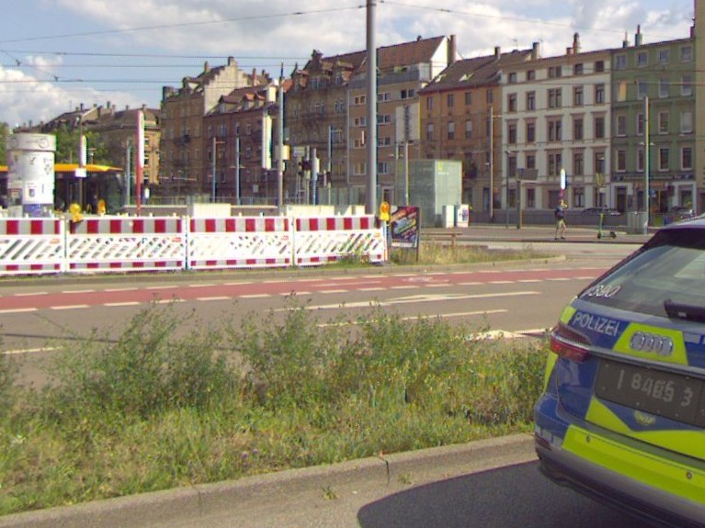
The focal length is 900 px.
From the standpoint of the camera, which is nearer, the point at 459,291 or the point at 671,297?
the point at 671,297

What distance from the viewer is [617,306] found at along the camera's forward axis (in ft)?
11.9

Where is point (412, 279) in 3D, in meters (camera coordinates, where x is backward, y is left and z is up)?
(-15.38, -1.02, -0.24)

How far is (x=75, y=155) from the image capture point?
35.3 meters

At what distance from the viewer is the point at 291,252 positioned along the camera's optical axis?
59.7 feet

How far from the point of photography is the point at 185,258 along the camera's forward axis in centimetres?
1722

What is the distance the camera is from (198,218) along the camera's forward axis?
17.2 m

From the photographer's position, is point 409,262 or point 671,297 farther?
point 409,262

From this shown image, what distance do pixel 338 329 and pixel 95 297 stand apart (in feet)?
21.6

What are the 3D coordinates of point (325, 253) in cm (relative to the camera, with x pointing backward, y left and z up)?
(-1858, 54, 22)

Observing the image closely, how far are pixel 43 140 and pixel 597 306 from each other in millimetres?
19634

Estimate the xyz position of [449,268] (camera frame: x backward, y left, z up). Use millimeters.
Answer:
(-17300, -1847, -63)

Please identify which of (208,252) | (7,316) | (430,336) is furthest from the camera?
(208,252)

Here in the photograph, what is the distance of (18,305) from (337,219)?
7909 millimetres

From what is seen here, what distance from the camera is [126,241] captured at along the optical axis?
2326 centimetres

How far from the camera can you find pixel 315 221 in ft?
60.2

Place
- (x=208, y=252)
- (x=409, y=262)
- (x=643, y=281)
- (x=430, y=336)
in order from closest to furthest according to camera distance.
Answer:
(x=643, y=281)
(x=430, y=336)
(x=208, y=252)
(x=409, y=262)

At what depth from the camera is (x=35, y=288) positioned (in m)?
14.0

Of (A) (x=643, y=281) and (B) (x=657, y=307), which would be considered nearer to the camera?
(B) (x=657, y=307)

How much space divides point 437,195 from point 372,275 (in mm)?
42112

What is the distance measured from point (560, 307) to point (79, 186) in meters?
37.3

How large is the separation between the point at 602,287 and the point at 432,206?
5373 cm

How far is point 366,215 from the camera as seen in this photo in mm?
18957
